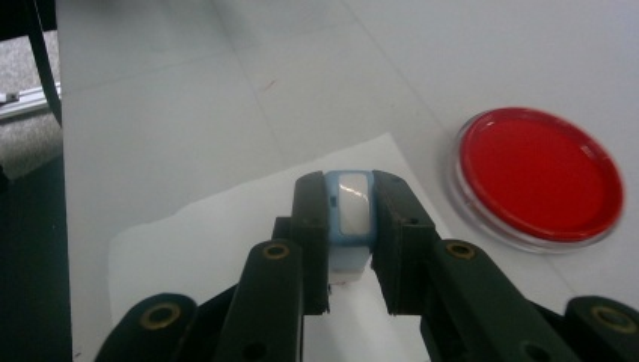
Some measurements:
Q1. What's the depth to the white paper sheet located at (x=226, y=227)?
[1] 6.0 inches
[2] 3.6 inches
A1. [1]

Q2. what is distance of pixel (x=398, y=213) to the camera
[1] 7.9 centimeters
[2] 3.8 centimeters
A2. [1]

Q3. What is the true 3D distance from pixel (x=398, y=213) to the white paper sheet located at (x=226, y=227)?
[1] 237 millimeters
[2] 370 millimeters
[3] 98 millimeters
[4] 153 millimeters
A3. [3]

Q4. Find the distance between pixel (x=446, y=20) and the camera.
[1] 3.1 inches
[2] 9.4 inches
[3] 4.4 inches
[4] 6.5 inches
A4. [2]

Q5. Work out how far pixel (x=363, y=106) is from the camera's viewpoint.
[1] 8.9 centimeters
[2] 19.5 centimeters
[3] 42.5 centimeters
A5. [2]

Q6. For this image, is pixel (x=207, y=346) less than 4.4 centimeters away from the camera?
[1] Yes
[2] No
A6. [2]

